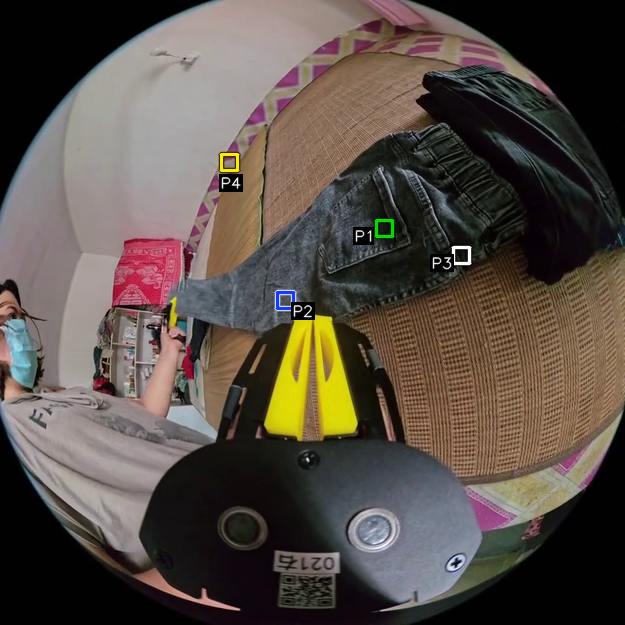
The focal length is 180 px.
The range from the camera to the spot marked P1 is 230 mm.
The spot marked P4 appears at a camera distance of 1132 mm.
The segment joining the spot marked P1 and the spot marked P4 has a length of 1699 mm.
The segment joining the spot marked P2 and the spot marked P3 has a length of 330 mm.
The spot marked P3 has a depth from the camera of 161 mm.
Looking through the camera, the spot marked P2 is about 397 mm away.
